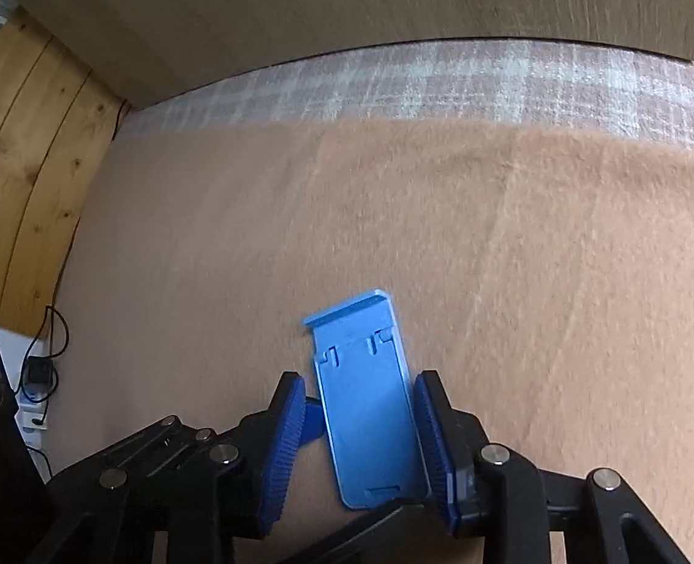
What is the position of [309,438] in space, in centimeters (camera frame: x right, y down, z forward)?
(-1.4, 5.8, 13.2)

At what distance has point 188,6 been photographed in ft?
0.75

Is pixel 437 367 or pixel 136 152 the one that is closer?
pixel 437 367

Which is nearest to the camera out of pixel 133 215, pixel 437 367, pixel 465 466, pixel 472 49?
pixel 465 466

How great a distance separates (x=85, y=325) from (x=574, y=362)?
1.282 feet

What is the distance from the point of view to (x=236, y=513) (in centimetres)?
6.3

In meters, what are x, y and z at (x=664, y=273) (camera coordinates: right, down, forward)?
(0.092, -0.003, 0.080)

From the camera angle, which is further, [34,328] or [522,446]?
[34,328]

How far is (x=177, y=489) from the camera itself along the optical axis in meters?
0.06

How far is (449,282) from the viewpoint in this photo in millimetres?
120

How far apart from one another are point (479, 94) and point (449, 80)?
0.02m

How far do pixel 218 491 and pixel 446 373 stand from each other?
76 mm

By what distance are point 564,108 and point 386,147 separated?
0.07 metres

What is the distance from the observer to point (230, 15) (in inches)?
8.89

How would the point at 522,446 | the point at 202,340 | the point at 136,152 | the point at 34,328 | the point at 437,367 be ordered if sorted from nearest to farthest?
1. the point at 522,446
2. the point at 437,367
3. the point at 202,340
4. the point at 136,152
5. the point at 34,328

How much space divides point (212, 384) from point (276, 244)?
7.6cm

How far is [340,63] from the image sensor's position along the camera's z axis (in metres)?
0.18

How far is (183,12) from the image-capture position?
235mm

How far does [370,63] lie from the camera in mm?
168

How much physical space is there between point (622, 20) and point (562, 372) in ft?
0.49

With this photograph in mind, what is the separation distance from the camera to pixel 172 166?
265 mm

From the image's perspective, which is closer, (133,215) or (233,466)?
(233,466)

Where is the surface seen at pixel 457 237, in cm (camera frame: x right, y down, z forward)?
(3.7, -1.5, 12.2)
